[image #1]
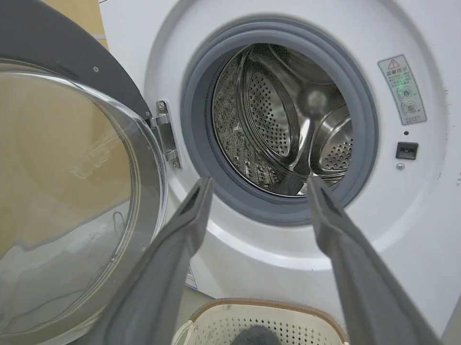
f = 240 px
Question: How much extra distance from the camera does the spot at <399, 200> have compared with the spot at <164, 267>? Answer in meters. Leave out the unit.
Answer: 0.222

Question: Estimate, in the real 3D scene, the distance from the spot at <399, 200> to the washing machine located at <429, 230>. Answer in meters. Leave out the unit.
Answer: 0.051

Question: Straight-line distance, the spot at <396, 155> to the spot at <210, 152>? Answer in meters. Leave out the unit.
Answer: 0.338

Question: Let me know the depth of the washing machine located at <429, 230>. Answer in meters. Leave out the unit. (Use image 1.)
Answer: 0.270

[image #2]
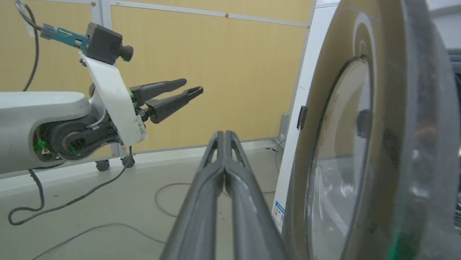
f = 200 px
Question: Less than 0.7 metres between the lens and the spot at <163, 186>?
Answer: no

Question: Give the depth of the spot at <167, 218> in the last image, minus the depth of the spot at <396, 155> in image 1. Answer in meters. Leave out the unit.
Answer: 0.485

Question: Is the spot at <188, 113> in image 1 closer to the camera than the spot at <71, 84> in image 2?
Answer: yes

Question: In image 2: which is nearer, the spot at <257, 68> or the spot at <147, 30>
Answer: spot at <147, 30>

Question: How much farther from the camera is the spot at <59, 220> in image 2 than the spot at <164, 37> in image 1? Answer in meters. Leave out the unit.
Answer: 0.295

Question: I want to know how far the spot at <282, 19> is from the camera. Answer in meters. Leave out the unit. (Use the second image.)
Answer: 1.064

